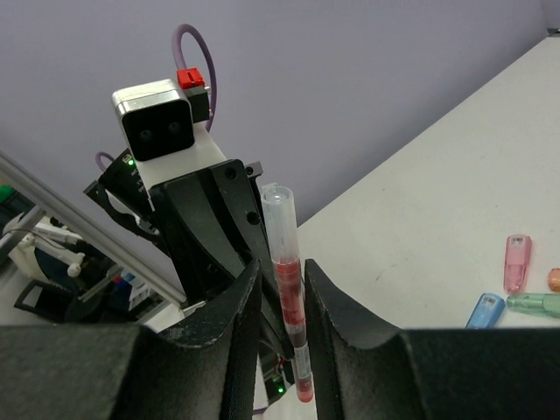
Question: Is the gripper more to the left than the pink stubby highlighter is? Yes or no?
Answer: Yes

Question: camera to the pink stubby highlighter distance pls
Answer: 0.44 m

